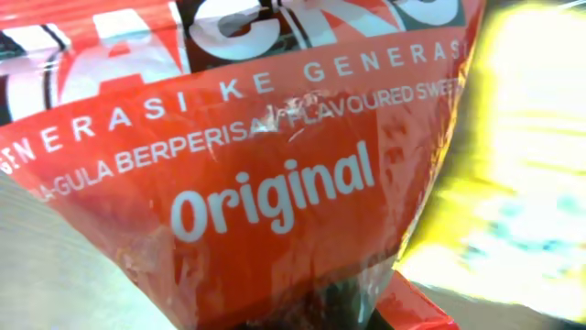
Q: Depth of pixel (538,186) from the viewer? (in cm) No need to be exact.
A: 15 cm.
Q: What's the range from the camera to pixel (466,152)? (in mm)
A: 159 mm.
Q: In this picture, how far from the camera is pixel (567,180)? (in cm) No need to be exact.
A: 15 cm.
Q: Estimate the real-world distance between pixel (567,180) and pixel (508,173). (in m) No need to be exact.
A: 0.03 m.
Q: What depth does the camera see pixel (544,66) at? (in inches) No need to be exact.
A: 5 in.
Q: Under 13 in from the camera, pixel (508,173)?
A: Yes.
